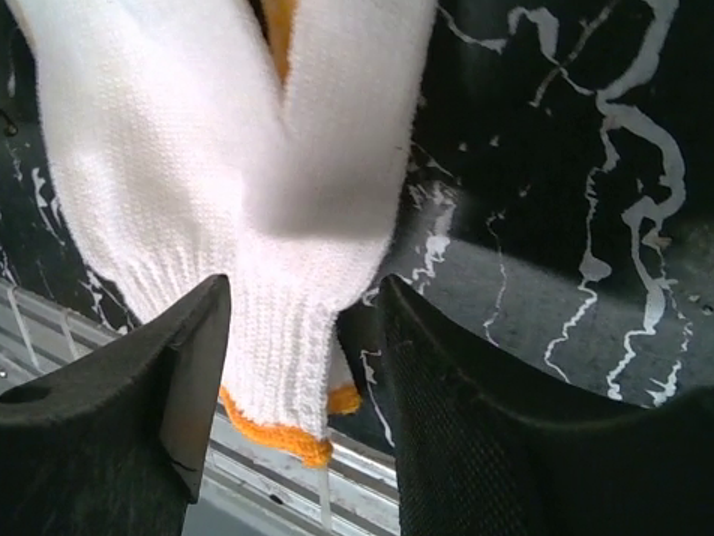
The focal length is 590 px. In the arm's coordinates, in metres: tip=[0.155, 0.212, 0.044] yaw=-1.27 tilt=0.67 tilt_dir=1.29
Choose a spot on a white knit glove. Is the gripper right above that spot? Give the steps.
White knit glove: at (324, 177)
Going straight down, the gripper lands at: (335, 260)
Offset right in the image ~ -0.006 m
Offset up in the image ~ 0.023 m
Image right, in the arm's axes = (cos(yaw), sin(yaw)) = (cos(-1.27), sin(-1.27)) = (0.296, -0.955)
Image up, in the arm's axes = (-sin(yaw), cos(yaw)) = (0.955, 0.296)
Move = offset right * image right + offset up * image up = -0.006 * (0.296, -0.955) + 0.023 * (0.955, 0.296) = (0.020, 0.013) m
Goal = tip + move = (0.155, 0.212) + (0.020, 0.013) = (0.175, 0.225) m
Distance to move = sqrt(0.020**2 + 0.013**2) = 0.024 m
Lined up (within 0.02 m)? 0.024 >= 0.02, so no
